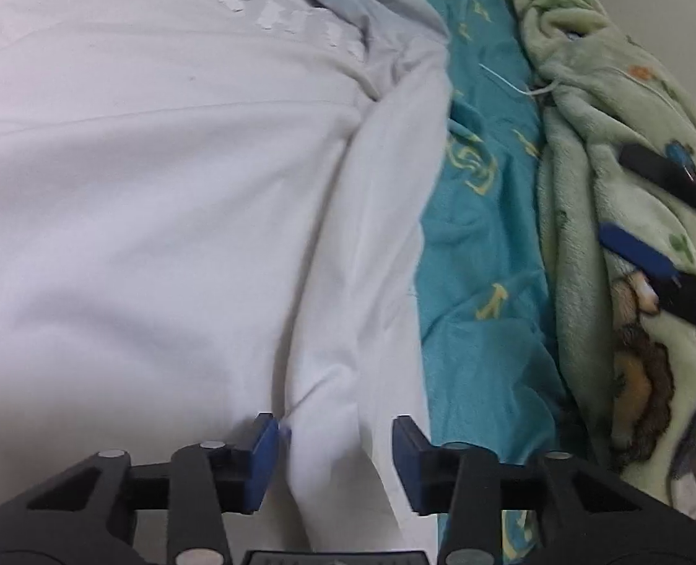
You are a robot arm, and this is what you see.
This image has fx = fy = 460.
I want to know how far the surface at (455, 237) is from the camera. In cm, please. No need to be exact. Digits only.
33
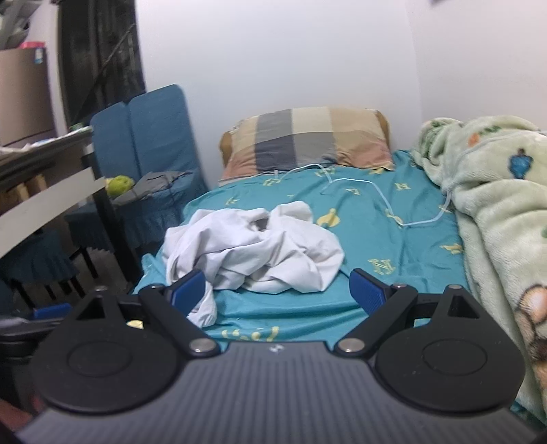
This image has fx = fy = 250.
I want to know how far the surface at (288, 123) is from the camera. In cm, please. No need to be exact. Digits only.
107
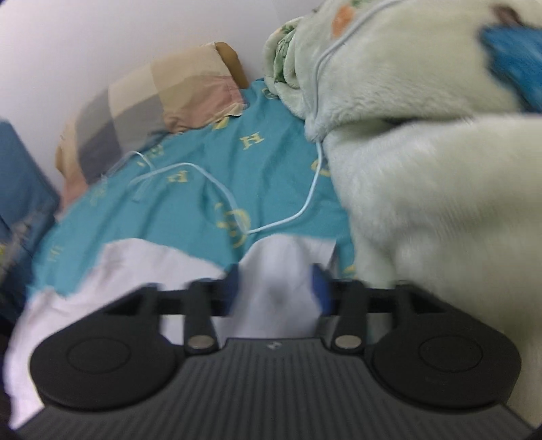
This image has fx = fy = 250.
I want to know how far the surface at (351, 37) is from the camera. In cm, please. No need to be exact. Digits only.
15
